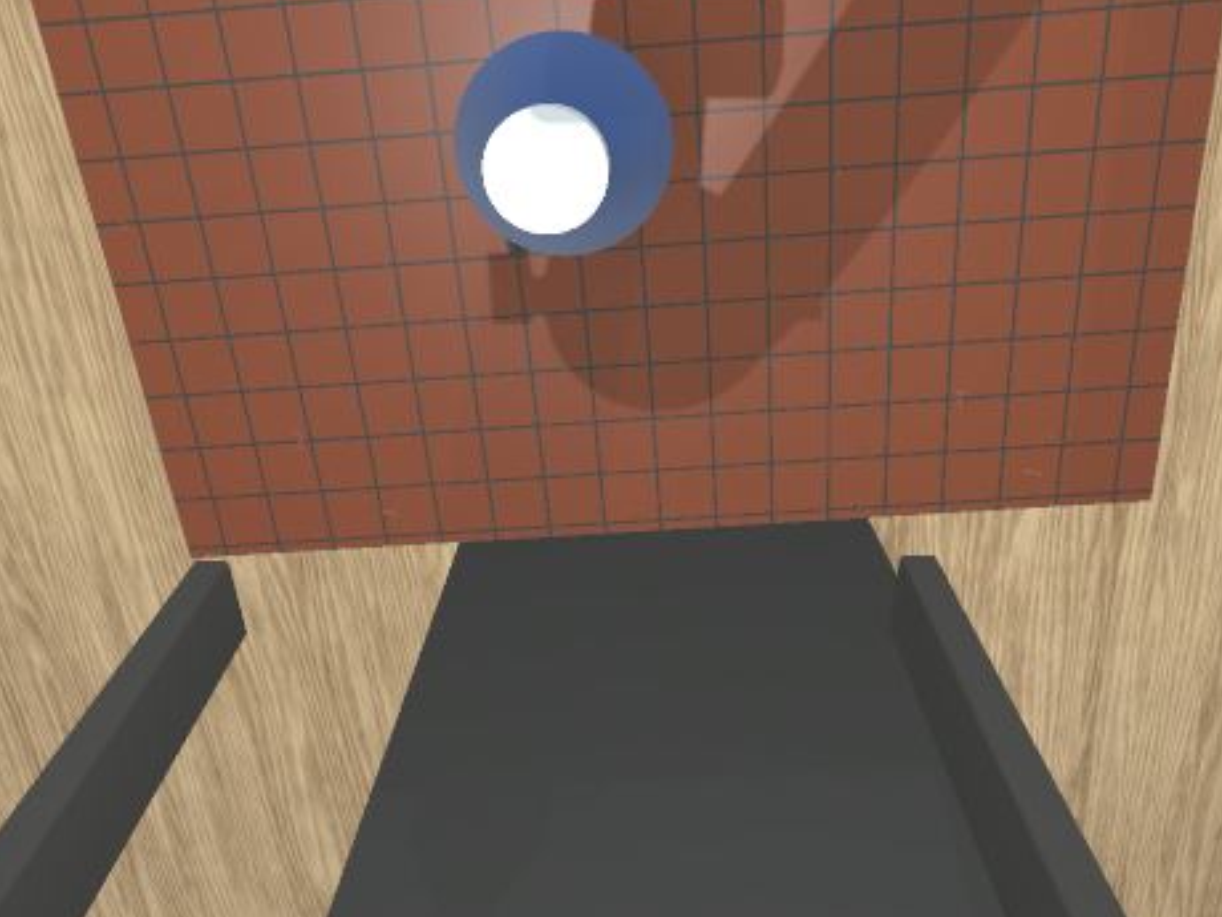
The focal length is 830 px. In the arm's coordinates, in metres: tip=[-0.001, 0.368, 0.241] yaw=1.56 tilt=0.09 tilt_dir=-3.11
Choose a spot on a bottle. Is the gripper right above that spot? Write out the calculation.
Bottle: pixel (561, 147)
Spot straight below the gripper: (610, 216)
Gap right in the image ≈ -0.007 m
Gap up in the image ≈ 0.050 m
Image right, in the arm's axes = (cos(yaw), sin(yaw)) = (cos(1.56), sin(1.56)) = (0.011, 1.000)
Image up, in the arm's axes = (-sin(yaw), cos(yaw)) = (-1.000, 0.011)
Move = gap right * image right + gap up * image up = -0.007 * (0.011, 1.000) + 0.050 * (-1.000, 0.011) = (-0.050, -0.006) m
Target = tip + move = (-0.001, 0.368) + (-0.050, -0.006) = (-0.051, 0.362) m
Distance to move = sqrt((-0.050)^2 + (-0.006)^2) = 0.050 m
Lined up (within 0.02 m)? 0.050 >= 0.02, so no
